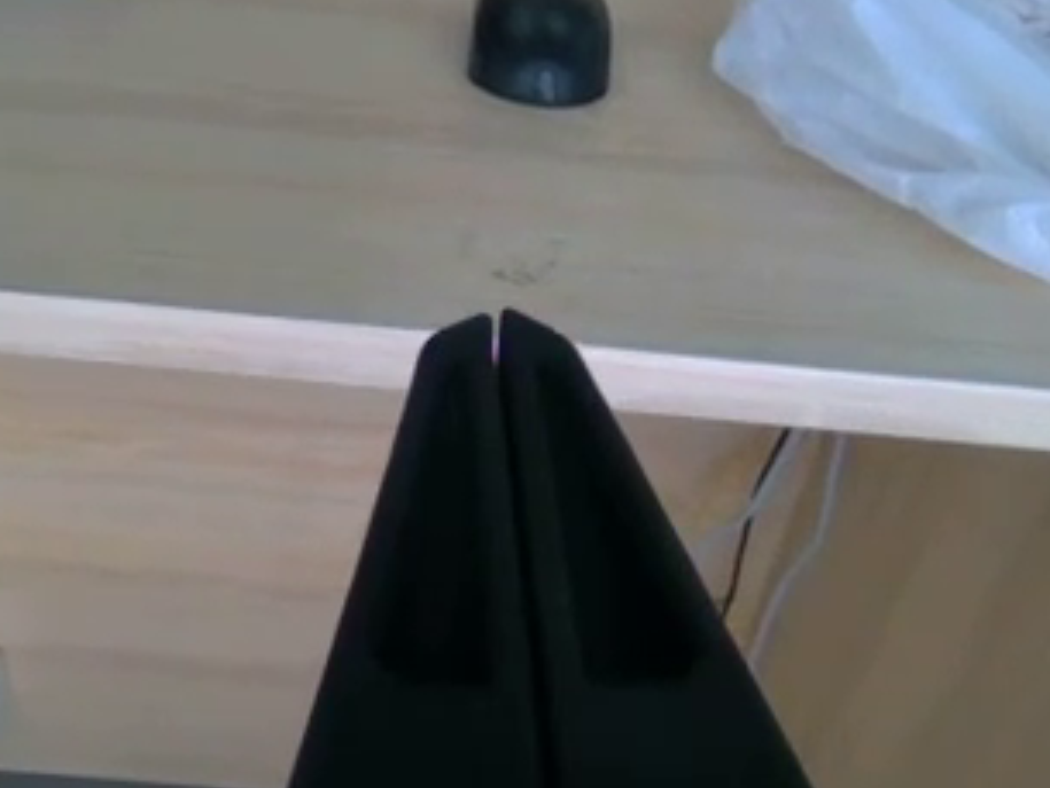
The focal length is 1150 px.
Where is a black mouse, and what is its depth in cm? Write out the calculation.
Position in the image: (542, 32)
Edge pixels: (473, 37), (611, 37)
Size in pixels = 611 - 473 = 138 px
Actual size ~ 4.8 cm
Depth = focal length * actual size / size in pixels = 1150 * 4.8 / 138 = 40.0 cm
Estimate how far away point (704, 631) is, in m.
0.078
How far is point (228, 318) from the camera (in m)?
0.277
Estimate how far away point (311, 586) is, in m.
1.001
